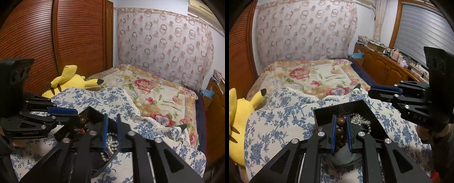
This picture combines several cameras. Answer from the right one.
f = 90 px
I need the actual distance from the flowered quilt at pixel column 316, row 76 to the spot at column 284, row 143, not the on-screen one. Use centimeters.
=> 82.5 cm
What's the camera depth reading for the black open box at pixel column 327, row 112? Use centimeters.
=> 19.1 cm
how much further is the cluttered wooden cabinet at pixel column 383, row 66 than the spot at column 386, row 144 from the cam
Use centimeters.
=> 129.4 cm
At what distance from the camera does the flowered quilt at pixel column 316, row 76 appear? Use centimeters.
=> 89.4 cm
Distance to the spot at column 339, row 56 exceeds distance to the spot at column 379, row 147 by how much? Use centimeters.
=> 194.3 cm
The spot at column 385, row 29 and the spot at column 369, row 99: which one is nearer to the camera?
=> the spot at column 369, row 99
